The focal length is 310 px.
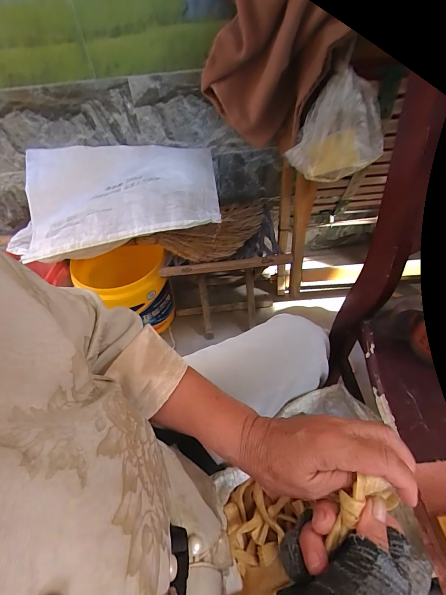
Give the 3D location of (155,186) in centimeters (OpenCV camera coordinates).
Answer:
(-16.6, -27.1, 76.4)

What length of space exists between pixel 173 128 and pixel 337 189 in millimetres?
465

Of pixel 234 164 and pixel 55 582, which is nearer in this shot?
pixel 55 582

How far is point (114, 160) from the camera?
0.85m

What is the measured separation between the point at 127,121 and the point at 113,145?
7.4cm

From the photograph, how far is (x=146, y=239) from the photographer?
84.2 centimetres

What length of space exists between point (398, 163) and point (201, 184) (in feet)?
1.64

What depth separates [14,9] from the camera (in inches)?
24.83

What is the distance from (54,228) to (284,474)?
76.7 cm

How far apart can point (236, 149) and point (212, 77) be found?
254mm

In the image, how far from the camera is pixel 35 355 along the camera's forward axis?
0.16 metres

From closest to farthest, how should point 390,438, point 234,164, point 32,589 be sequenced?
point 32,589
point 390,438
point 234,164

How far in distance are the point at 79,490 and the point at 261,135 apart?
76.8 cm

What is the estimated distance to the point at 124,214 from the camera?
74.2 cm

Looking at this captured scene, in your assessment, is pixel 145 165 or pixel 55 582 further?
pixel 145 165

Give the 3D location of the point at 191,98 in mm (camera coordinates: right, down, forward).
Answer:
(-80, -501, 788)

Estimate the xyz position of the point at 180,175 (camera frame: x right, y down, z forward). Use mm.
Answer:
(-107, -305, 780)

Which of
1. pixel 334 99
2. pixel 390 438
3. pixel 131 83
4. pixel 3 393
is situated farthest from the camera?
pixel 131 83

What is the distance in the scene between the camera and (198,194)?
746 mm

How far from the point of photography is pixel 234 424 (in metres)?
0.28

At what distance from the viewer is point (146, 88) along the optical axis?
2.541 ft

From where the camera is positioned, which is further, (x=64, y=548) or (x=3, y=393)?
(x=3, y=393)

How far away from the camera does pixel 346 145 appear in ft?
1.97
